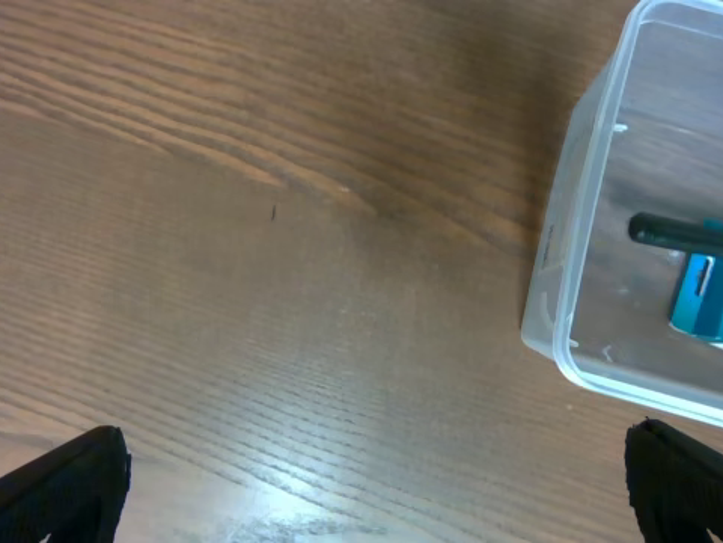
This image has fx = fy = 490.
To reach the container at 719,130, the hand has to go right.
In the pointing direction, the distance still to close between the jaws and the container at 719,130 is 10.1 inches.
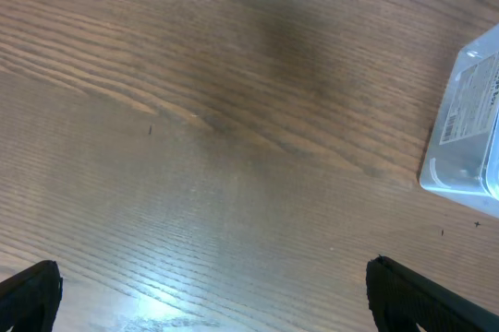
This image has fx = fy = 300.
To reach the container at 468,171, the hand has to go right.
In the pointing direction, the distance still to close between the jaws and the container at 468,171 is 5.4 inches.
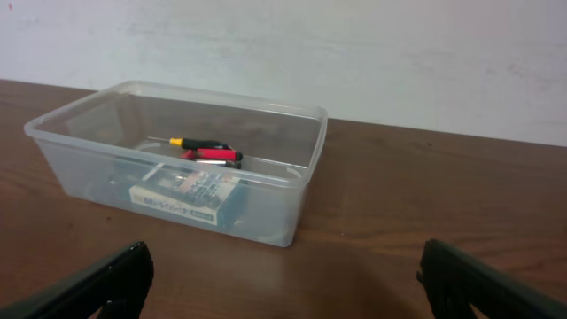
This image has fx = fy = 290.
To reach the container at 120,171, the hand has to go left.
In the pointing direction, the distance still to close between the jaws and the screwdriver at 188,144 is 13.5 inches.
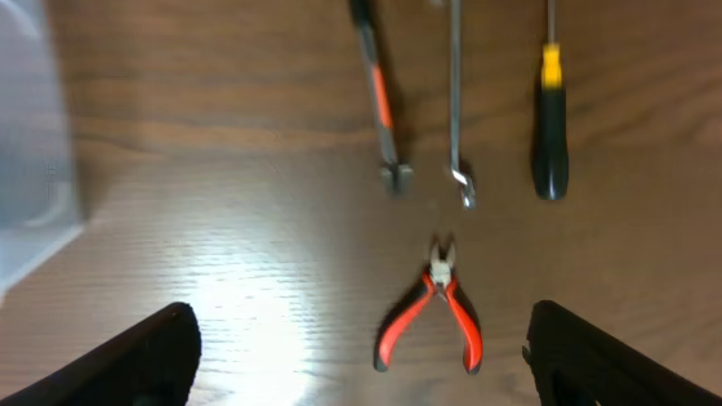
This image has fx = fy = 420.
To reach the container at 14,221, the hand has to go left.
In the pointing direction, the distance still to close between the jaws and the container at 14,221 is 6.6 inches.
